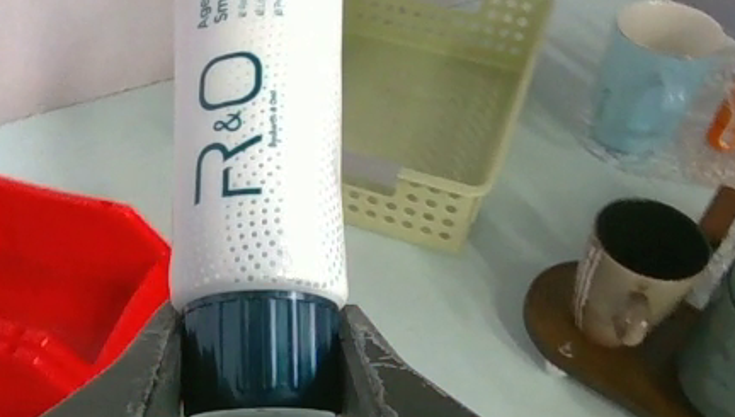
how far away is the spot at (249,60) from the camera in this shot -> 136 mm
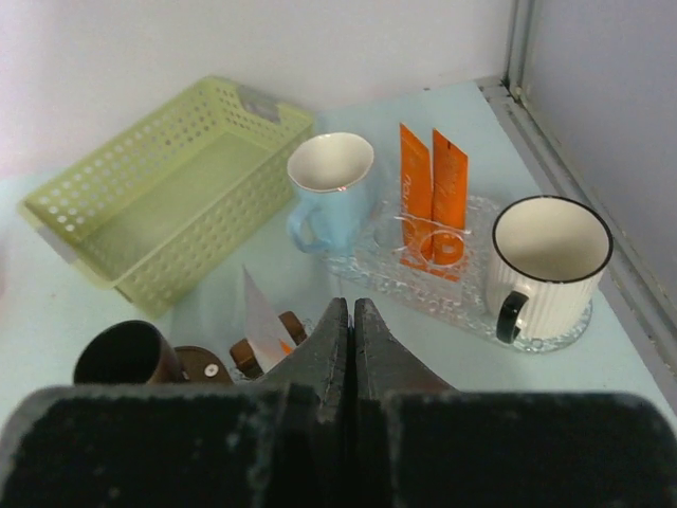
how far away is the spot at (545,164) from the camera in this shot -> 563 mm
